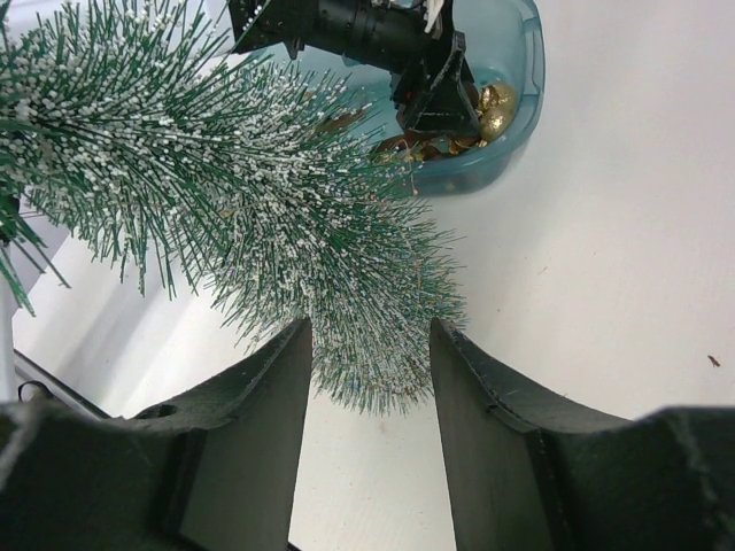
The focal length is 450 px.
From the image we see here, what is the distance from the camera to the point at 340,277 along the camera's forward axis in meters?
0.185

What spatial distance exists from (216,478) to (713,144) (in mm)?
514

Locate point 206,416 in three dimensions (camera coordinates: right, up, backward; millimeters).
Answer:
(-27, -22, -72)

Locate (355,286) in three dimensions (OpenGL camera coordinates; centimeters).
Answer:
(-0.7, -0.3, -19.5)

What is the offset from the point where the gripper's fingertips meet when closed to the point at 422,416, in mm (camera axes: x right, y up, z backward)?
(46, -107, -256)

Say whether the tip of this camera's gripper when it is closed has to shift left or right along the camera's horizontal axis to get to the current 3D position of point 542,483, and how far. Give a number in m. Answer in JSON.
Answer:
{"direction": "right", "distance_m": 0.022}

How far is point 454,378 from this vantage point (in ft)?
0.341

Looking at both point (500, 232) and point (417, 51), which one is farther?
point (500, 232)

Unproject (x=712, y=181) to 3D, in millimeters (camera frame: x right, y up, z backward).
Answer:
(308, 88, -402)

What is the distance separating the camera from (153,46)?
0.346ft

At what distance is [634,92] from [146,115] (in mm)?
512

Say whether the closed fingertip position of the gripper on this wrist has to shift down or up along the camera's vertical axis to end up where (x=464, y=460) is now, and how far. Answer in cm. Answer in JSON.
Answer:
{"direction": "down", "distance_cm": 2.2}

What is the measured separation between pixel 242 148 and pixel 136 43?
0.035 m

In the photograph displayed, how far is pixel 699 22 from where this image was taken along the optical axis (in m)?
0.472

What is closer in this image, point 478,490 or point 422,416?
point 478,490

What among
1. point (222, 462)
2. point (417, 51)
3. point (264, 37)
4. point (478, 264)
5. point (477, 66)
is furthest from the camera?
point (477, 66)

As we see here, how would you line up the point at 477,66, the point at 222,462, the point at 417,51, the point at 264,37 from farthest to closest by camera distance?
the point at 477,66, the point at 417,51, the point at 264,37, the point at 222,462

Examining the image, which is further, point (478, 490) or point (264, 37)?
point (264, 37)

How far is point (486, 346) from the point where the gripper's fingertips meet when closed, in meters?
0.287

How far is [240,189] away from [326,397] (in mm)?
341

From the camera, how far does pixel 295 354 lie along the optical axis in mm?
120

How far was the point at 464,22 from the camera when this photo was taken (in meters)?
0.516

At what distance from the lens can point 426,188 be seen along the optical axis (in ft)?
1.585

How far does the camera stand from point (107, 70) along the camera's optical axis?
0.100m

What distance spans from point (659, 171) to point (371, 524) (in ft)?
1.368

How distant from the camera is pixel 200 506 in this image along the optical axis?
6.0 centimetres

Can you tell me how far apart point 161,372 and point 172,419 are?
0.509 metres
